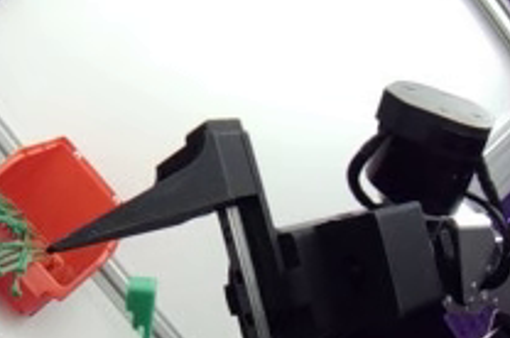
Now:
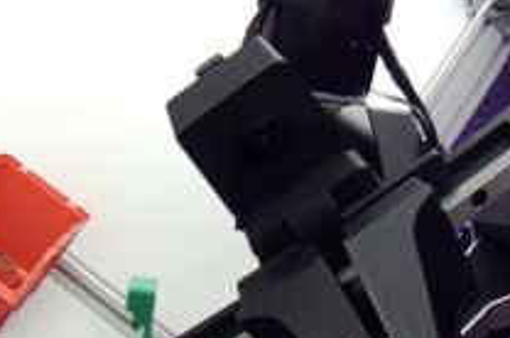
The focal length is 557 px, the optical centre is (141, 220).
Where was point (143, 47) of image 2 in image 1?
[214, 58]
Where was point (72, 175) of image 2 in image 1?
[117, 164]
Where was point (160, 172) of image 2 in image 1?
hidden
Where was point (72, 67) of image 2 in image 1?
[140, 60]
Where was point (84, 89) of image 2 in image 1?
[147, 84]
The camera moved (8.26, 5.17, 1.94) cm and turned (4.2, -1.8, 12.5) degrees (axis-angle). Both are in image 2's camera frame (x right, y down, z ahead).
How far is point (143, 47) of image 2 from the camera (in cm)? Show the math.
Match in image 1: (214, 58)
Lens distortion: too large to triangulate
Depth ≈ 79.6 cm
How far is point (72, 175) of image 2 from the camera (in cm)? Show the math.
Match in image 1: (117, 164)
Lens distortion: small
With the camera's turn undone = (117, 164) rotated by (-4.2, 1.8, -12.5) degrees = (127, 209)
Shift in x = 127 - 72 = 55 px
Pixels from centre = 127 - 141 = -14 px
Depth = (focal length · move right - pixels from centre · move ahead) / shift = (557 · 8.26 - (-14) · 1.94) / 55 = (4600.82 - (-27.16)) / 55 = 4627.98 / 55 = 84.1 cm
